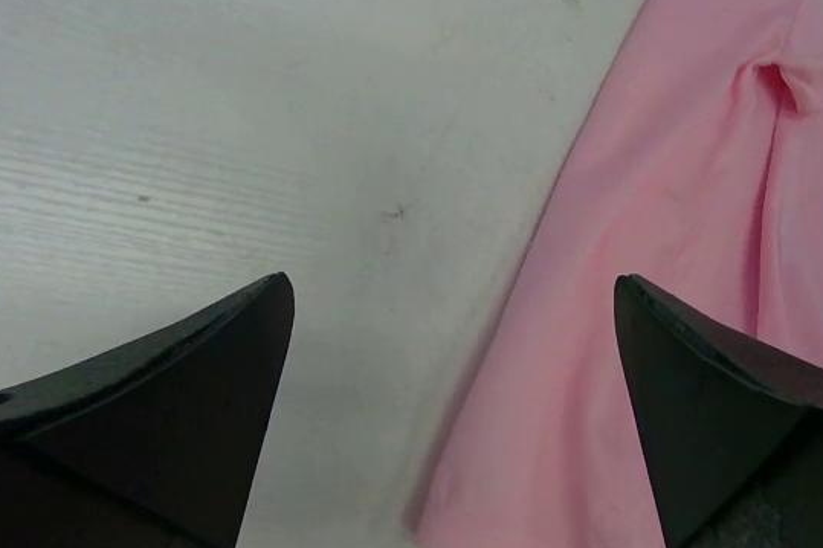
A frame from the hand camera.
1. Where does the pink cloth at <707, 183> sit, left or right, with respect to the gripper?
Right
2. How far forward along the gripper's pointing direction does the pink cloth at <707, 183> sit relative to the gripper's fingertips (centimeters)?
18.4 centimeters
